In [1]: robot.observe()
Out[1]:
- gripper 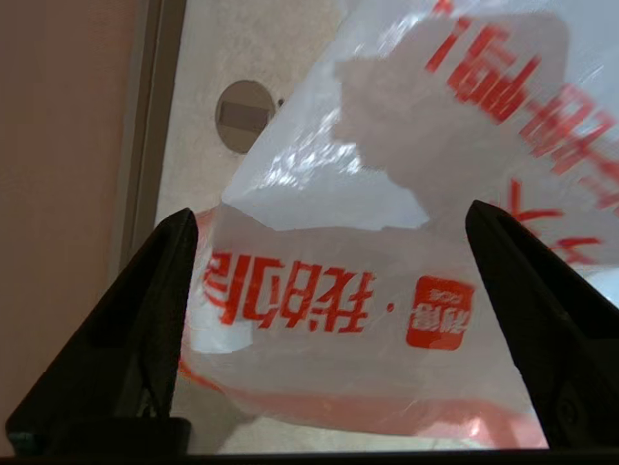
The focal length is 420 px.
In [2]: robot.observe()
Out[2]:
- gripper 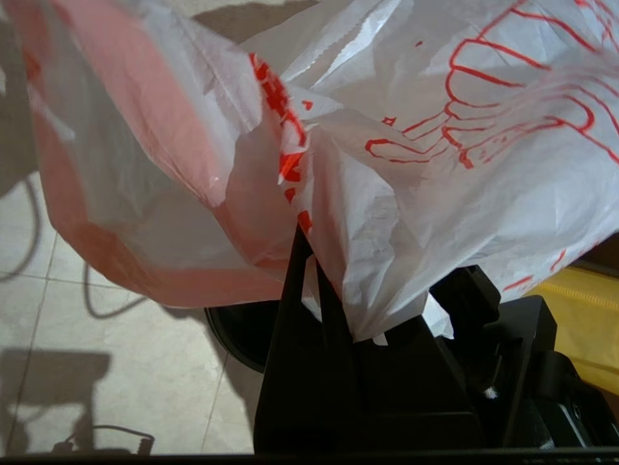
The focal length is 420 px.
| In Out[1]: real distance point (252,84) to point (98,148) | 0.14 m |
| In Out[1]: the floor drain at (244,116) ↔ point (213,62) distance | 0.05 m |
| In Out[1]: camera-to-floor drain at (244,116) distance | 0.35 m |
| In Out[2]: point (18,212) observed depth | 0.57 m |
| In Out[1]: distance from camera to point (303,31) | 0.31 m |
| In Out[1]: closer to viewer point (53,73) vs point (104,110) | point (53,73) |
